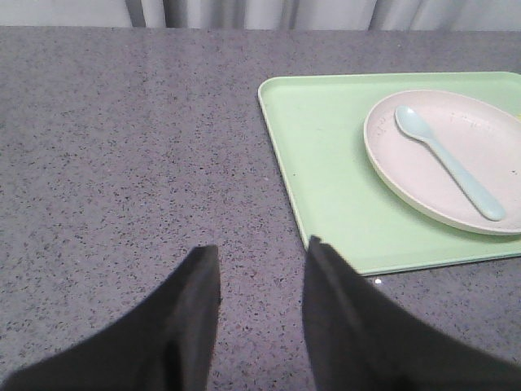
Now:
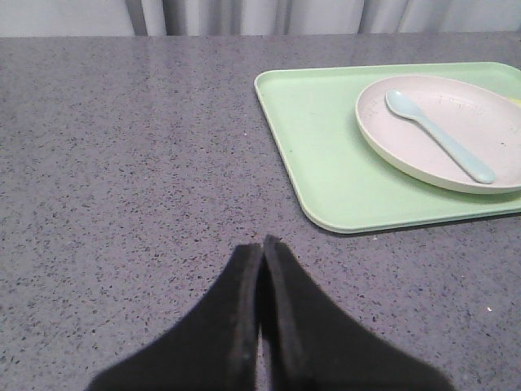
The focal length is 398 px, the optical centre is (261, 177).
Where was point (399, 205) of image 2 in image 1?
[404, 243]
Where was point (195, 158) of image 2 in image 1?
[194, 180]
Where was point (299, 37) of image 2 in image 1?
[306, 33]
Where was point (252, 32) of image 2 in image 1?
[257, 25]
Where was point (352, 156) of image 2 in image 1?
[357, 182]
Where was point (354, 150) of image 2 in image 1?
[360, 174]
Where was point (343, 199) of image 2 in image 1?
[346, 233]
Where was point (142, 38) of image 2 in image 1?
[140, 30]
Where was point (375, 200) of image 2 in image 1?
[380, 236]
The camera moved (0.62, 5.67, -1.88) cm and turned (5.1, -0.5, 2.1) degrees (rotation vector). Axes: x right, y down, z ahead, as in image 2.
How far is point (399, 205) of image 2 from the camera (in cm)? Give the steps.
Match in image 1: (404, 243)
Lens distortion: small
With the camera's turn undone = (404, 243) rotated by (-5.1, 0.5, -2.1) degrees = (414, 275)
Disparity in y = 275 - 205 = 70 px
Pixels from centre = 275 - 177 = 98 px
Depth = (focal length · move down - pixels from centre · move ahead) / disparity = (398 · 5.67 - 98 · (-1.88)) / 70 = (2256.66 - (-184.24)) / 70 = 2440.9 / 70 = 34.9 cm
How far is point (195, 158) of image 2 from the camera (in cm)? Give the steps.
Match in image 1: (194, 180)
Lens distortion: small
With the camera's turn undone = (194, 180) rotated by (-5.1, 0.5, -2.1) degrees = (198, 218)
Disparity in y = 218 - 158 = 60 px
Pixels from centre = 218 - 177 = 41 px
Depth = (focal length · move down - pixels from centre · move ahead) / disparity = (398 · 5.67 - 41 · (-1.88)) / 60 = (2256.66 - (-77.08)) / 60 = 2333.74 / 60 = 38.9 cm
